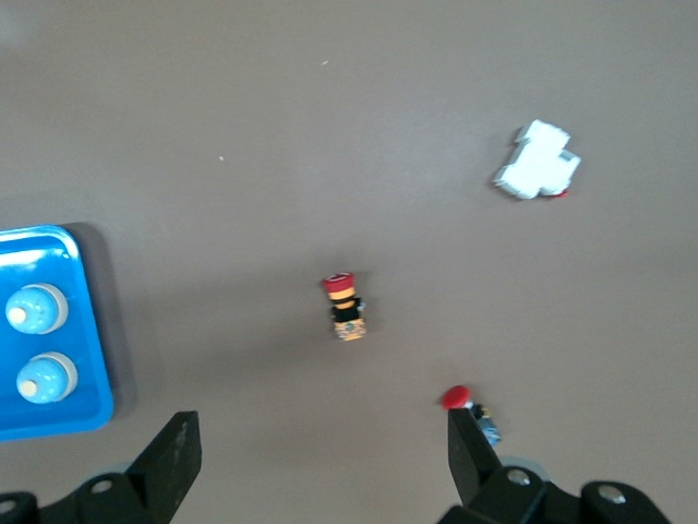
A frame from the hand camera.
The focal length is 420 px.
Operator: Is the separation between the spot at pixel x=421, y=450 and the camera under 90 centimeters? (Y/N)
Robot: Y
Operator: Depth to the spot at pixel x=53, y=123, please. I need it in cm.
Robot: Looks like 51.4 centimeters.
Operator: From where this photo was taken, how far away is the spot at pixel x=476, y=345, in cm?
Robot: Estimated at 52.5 centimeters.
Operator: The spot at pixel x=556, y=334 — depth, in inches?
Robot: That's 20.4 inches.
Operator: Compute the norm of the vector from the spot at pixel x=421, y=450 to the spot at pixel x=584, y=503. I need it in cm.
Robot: It comes to 48.8 centimeters.
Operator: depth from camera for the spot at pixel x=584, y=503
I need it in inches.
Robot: Close to 3.8 inches.
